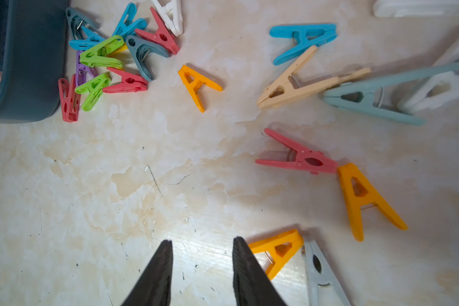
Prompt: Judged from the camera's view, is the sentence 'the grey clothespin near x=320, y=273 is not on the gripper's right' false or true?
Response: false

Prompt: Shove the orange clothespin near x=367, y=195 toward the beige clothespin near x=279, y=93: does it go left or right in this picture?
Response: left

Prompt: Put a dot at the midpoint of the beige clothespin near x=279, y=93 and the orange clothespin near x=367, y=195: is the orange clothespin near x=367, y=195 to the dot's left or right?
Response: right

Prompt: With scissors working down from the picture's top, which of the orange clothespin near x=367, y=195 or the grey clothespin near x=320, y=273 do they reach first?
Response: the orange clothespin

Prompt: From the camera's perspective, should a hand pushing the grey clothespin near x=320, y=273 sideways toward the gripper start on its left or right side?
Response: right

